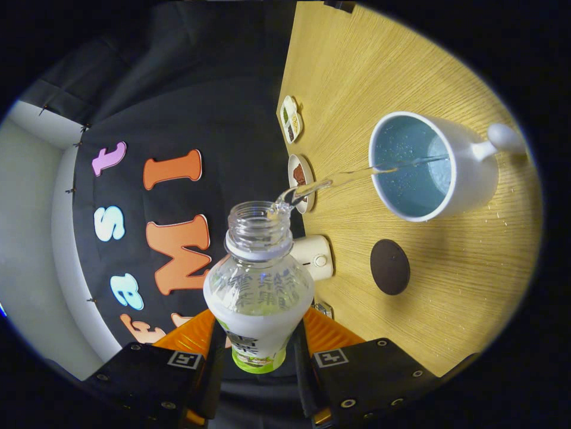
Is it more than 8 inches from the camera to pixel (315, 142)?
yes

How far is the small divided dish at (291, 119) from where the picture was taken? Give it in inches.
21.7 inches

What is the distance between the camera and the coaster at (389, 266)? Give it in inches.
10.2 inches

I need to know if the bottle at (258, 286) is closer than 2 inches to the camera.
no

